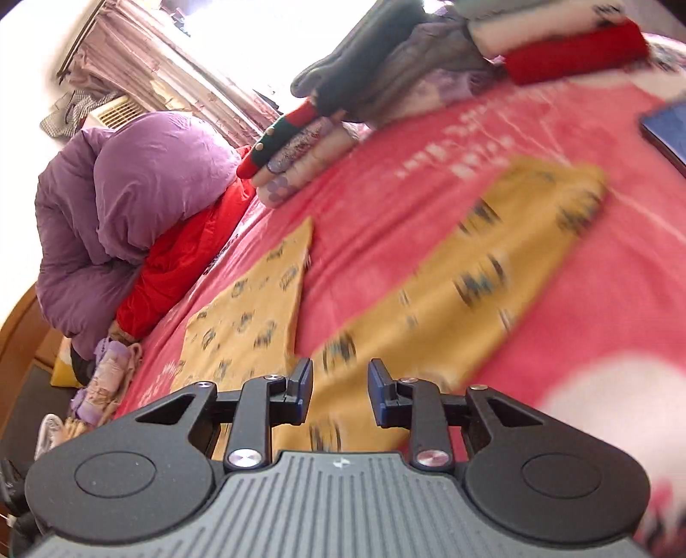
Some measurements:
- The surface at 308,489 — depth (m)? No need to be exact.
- 0.05 meters
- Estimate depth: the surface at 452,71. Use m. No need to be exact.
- 0.32 meters
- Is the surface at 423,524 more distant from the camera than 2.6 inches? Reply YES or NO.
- NO
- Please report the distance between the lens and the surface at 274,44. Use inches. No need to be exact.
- 66 inches
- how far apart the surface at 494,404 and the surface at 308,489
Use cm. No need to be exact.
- 6 centimeters
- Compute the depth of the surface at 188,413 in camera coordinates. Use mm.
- 68 millimeters
